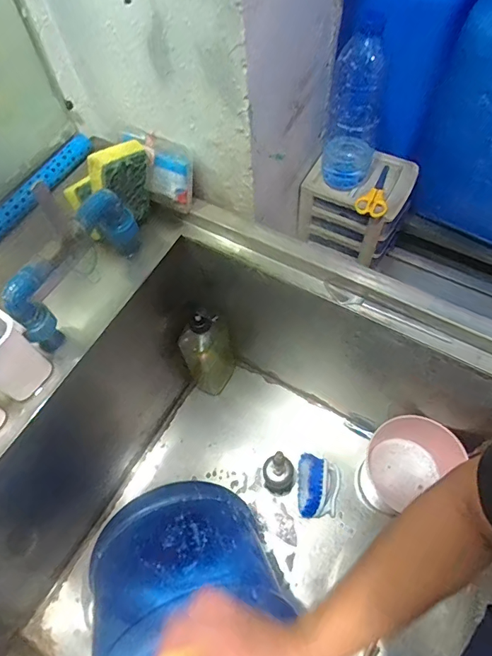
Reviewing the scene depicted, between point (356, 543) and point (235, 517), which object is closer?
point (235, 517)

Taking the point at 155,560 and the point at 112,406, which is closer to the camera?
the point at 155,560

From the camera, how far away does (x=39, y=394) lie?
0.545 m

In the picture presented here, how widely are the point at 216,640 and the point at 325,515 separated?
43.8 cm

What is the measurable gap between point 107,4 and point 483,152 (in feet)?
1.963

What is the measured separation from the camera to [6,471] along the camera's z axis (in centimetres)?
80.7

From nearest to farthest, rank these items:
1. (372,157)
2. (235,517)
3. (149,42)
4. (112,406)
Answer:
(149,42) < (235,517) < (372,157) < (112,406)

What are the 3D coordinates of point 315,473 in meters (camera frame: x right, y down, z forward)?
(0.129, 0.270, 0.799)

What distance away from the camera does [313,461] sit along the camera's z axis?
0.808m

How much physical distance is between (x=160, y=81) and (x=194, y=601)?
585 mm

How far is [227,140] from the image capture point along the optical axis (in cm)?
53.6

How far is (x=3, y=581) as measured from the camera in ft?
2.641

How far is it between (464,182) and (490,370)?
1.398ft

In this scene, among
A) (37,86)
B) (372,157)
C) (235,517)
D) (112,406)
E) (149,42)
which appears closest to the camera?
(149,42)

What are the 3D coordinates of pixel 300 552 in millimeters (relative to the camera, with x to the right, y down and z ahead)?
(99, 409, 788)

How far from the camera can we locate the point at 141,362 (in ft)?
2.998

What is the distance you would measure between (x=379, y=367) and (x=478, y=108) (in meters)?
0.433

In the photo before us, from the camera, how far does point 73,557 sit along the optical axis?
0.823 meters

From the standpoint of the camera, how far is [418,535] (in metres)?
0.387

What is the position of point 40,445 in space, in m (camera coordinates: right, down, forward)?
(-0.389, 0.223, 0.824)

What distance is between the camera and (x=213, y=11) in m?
0.409

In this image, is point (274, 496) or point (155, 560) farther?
point (274, 496)

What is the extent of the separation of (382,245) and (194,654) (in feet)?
2.161
